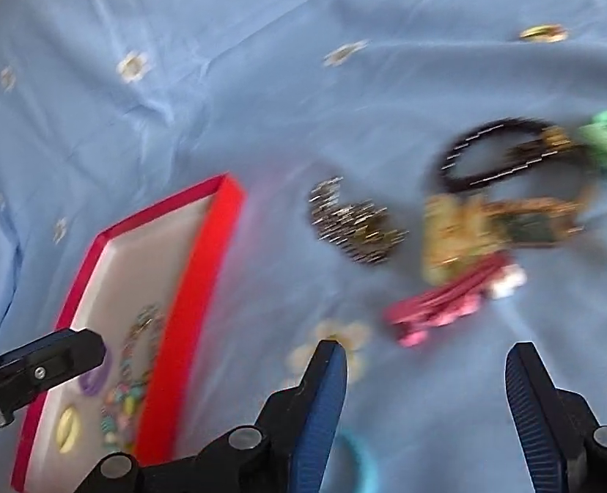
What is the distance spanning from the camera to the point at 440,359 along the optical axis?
174mm

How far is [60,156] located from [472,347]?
0.747 meters

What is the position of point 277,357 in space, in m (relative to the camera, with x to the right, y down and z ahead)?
(-0.015, 0.059, 0.238)

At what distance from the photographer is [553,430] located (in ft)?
0.235

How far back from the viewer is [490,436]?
13.9 centimetres

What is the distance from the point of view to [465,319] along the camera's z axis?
17.8cm

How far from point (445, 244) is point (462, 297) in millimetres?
24

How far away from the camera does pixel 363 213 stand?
0.263 meters

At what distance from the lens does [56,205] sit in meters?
0.742

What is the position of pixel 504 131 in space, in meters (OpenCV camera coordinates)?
(0.108, -0.064, 0.224)

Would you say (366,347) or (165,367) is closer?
(366,347)

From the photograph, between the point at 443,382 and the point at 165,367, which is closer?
the point at 443,382

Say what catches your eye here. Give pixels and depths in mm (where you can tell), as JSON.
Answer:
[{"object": "yellowish ring", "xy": [68, 430]}, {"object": "pink hair clip", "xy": [449, 305], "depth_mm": 181}, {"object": "black beaded bracelet", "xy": [486, 158]}, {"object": "turquoise ring", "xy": [350, 481]}]

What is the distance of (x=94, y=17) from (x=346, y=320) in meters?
0.605

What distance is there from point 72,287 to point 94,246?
55 millimetres

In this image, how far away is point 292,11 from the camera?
48.1cm

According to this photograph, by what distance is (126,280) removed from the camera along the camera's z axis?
42.4cm
